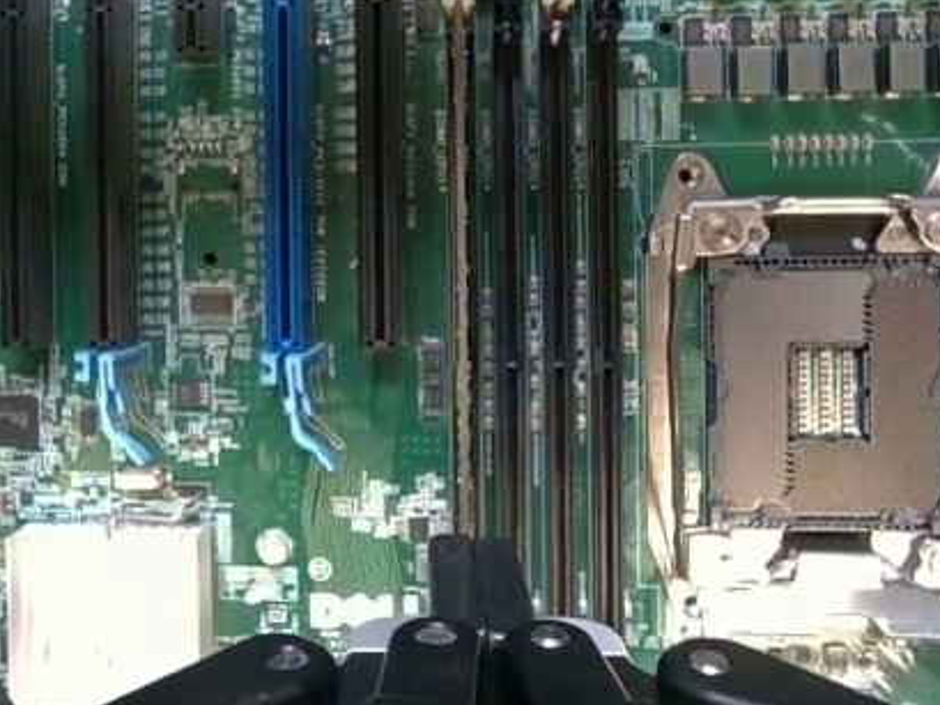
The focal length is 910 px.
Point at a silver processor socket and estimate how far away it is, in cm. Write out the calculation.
Position in the image: (828, 386)
Edge pixels: (827, 198), (835, 664)
Span in pixels = √((835 - 827)² + (664 - 198)²) = 466 px
Actual span ≈ 10.2 cm
Distance from the camera = focal length · actual span / span in pixels = 910 · 10.2 / 466 = 19.9 cm
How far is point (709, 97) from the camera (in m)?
0.196
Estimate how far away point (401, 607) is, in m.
0.203
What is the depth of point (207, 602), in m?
0.205
